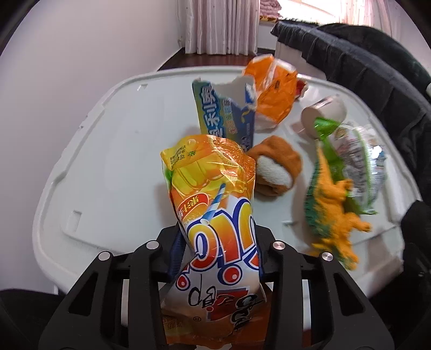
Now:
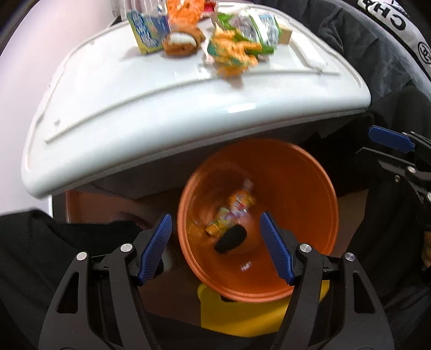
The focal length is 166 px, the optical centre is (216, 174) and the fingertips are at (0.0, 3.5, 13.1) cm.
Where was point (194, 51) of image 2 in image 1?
[283, 192]
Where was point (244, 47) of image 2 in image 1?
[352, 225]
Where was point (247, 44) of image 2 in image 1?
[357, 221]
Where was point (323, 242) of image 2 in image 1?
out of view
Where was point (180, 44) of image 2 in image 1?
[270, 183]
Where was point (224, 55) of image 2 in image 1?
[327, 242]
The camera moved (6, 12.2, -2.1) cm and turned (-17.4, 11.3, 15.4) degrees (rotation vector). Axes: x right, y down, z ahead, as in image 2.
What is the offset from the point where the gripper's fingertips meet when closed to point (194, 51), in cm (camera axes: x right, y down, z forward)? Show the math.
Match in image 1: (283, 192)
Lens distortion: too large to triangulate
Estimated depth ≈ 17.6 cm
Right of the camera ≈ -2.9 cm
Down from the camera ≈ -16.5 cm
Offset = (right, down, depth) - fingertips = (-2.9, -16.5, 17.6) - (0.0, 3.5, 13.1) = (-2.9, -20.0, 4.5) cm
Between the fingers? no
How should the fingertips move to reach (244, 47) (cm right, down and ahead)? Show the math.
Match in image 1: (352, 225)
Lens distortion: too large to triangulate
Estimated depth ≈ 14.3 cm
Right of the camera ≈ 3.1 cm
Down from the camera ≈ -14.2 cm
Offset = (right, down, depth) - fingertips = (3.1, -14.2, 14.3) - (0.0, 3.5, 13.1) = (3.1, -17.7, 1.2) cm
Between the fingers? no
